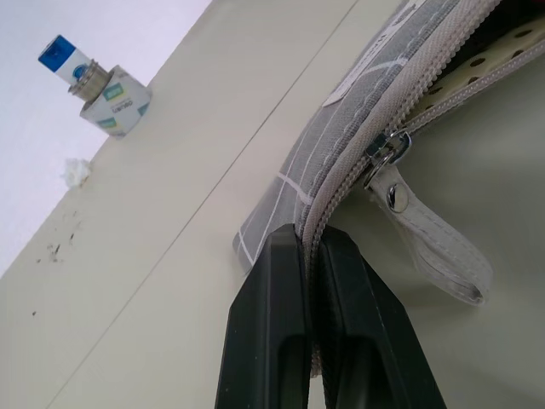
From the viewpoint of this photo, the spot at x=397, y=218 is 81 mm away.
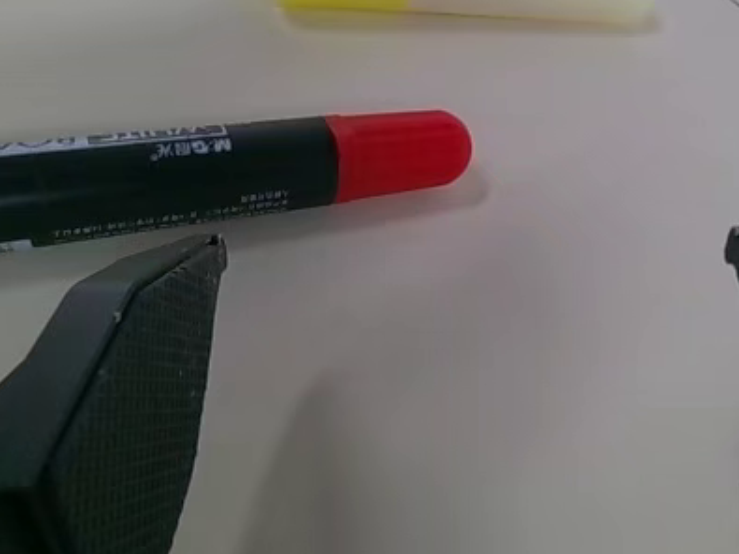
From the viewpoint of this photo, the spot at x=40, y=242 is 123 mm away.
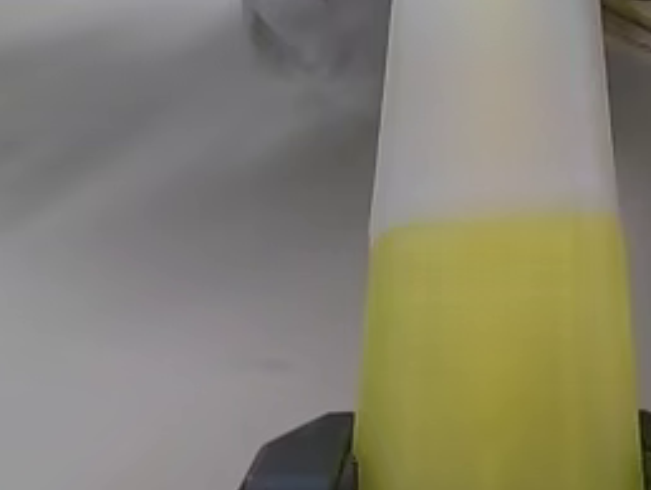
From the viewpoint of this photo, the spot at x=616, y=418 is 80 mm away.
